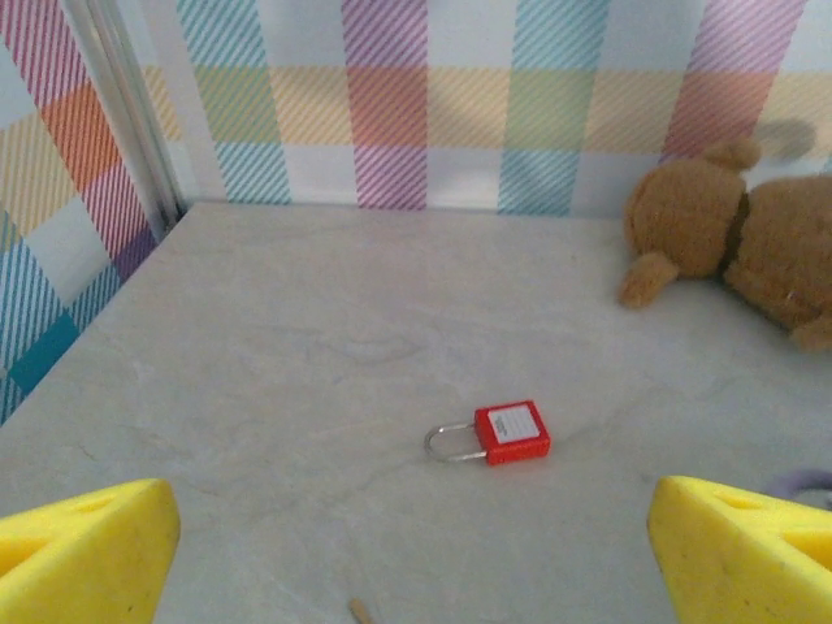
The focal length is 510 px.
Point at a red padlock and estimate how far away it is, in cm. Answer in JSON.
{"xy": [510, 429], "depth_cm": 36.3}
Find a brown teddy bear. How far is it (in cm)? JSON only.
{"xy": [694, 224], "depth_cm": 46.9}
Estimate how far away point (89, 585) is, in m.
0.070
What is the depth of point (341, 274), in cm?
53.8
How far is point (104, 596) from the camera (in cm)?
7.3
